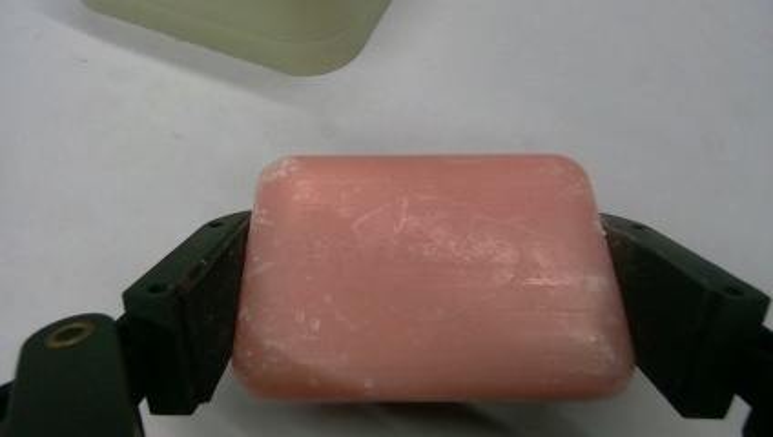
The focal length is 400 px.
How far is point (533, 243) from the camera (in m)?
0.076
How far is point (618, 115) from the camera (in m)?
0.128
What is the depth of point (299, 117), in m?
0.130
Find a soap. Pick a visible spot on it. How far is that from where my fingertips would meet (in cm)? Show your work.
Where the fingertips would meet: pixel (417, 241), depth ~ 11.2 cm
Soap: pixel (431, 295), depth ~ 7.2 cm
Ahead = object depth - fingertip depth = 7.2 - 11.2 = -4.0 cm
Right of the fingertips ~ -0.1 cm
Down from the fingertips ~ 0.7 cm
Total distance = sqrt(ahead**2 + right**2 + down**2) = sqrt((-4.0)**2 + (-0.1)**2 + 0.7**2) = 4.1 cm
